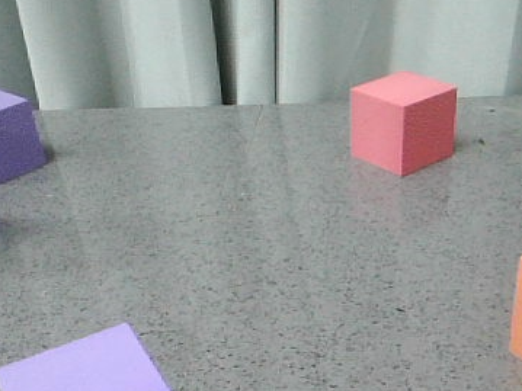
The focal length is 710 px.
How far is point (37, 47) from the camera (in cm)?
72.8
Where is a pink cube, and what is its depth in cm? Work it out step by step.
Location: (406, 109)
Edges: (352, 123), (454, 123)
Span in the image = 454 - 352 = 102 px
True span ≈ 8.3 cm
Depth = focal length * true span / span in the image = 710 * 8.3 / 102 = 57.8 cm
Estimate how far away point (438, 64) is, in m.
0.729
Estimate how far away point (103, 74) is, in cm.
76.6
